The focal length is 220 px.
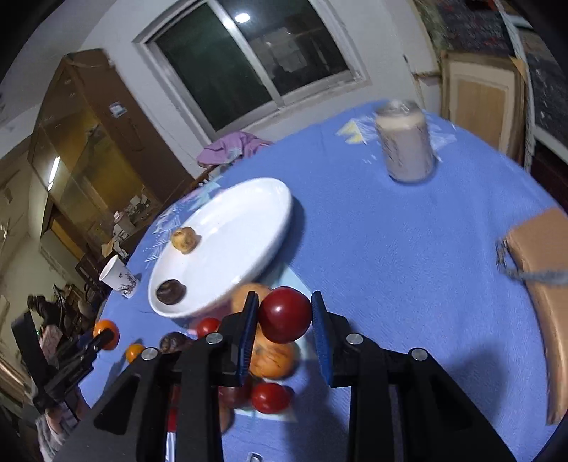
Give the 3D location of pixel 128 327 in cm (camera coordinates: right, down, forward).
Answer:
(-29.6, 16.0, 31.0)

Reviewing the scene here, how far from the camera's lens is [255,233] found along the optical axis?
29.6 cm

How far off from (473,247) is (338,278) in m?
0.129

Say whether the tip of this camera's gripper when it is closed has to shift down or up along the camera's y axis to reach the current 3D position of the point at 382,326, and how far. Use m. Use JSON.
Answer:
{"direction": "down", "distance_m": 0.025}

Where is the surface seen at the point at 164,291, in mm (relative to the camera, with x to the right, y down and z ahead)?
(-160, 66, 254)

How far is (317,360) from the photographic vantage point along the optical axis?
14.7cm

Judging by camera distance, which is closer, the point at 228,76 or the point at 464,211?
the point at 464,211

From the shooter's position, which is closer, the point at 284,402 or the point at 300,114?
the point at 284,402

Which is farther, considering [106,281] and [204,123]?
[204,123]

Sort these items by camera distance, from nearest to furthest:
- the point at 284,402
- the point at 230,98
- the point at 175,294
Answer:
the point at 284,402 < the point at 175,294 < the point at 230,98

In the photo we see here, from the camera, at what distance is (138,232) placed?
112.7cm

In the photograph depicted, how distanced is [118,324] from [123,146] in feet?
3.574

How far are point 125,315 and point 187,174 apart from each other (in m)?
1.332

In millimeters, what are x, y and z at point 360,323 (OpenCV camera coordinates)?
(57, 62, 152)

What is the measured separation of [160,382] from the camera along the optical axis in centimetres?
5.3

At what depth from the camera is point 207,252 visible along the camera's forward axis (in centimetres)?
32.7

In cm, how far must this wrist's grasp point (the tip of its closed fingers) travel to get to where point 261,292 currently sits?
5.0

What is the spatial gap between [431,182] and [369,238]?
111 mm

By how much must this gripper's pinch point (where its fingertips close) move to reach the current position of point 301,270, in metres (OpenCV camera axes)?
(0.015, -0.008, 0.092)

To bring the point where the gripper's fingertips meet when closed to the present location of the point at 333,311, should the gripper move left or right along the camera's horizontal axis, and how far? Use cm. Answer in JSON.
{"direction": "right", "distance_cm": 3.8}

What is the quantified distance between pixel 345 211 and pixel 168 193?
1.314 metres

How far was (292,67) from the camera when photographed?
1053mm

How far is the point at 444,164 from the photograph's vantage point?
0.695ft

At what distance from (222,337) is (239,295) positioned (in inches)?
4.09

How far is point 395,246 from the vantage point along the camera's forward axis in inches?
7.21

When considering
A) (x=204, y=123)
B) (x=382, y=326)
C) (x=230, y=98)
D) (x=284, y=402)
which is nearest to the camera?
(x=284, y=402)

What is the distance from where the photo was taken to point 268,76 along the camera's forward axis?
1.084 m
